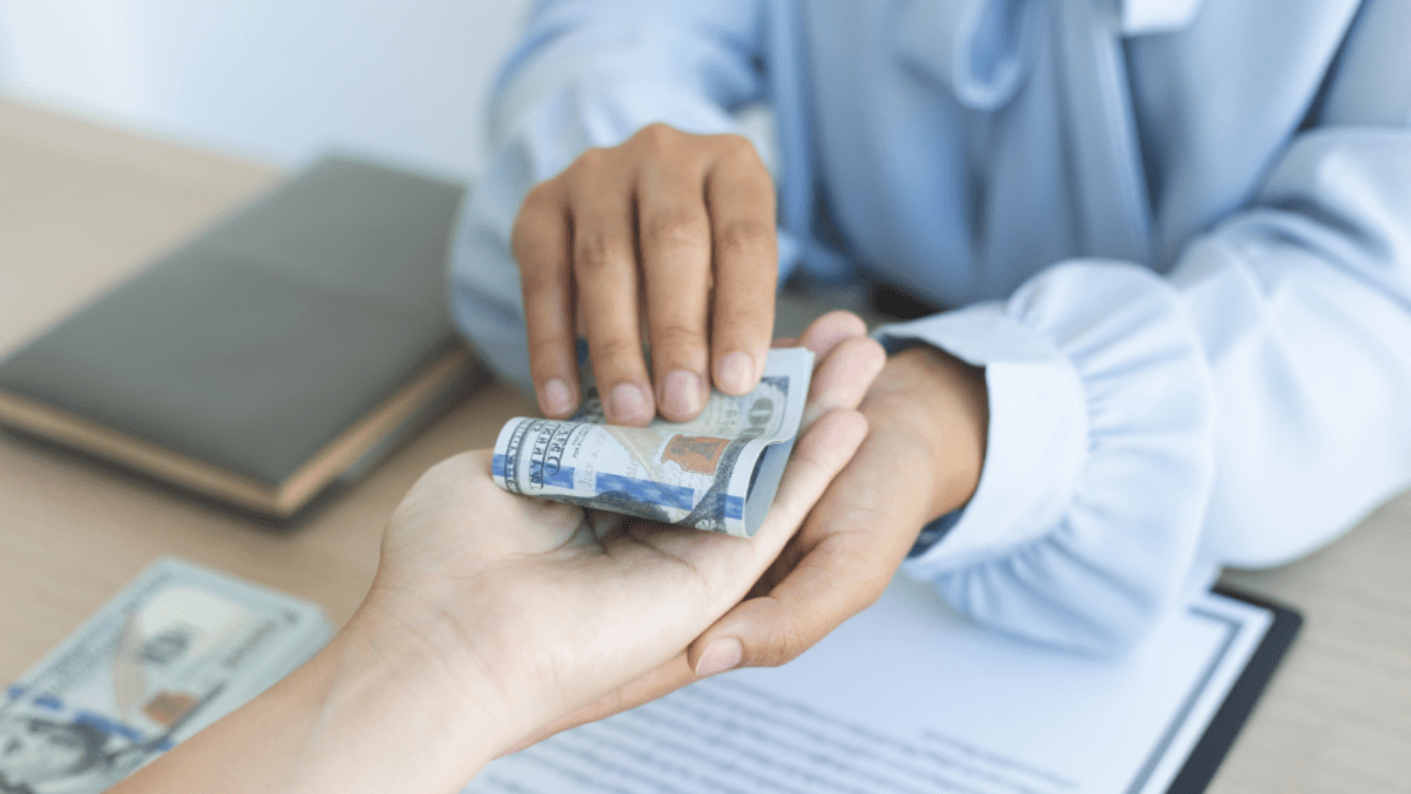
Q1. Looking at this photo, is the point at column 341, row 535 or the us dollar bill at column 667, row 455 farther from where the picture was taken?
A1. point at column 341, row 535

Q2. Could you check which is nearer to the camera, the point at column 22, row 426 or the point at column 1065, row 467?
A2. point at column 1065, row 467

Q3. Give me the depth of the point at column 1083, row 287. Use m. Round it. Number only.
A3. 0.56

